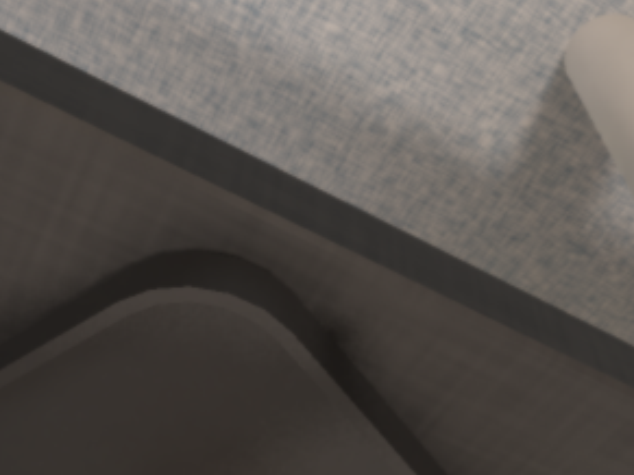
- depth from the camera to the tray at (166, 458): 10 in
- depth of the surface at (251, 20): 36 in
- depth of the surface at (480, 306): 9 in
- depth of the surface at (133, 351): 9 in
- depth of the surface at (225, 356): 9 in
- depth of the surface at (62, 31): 37 in
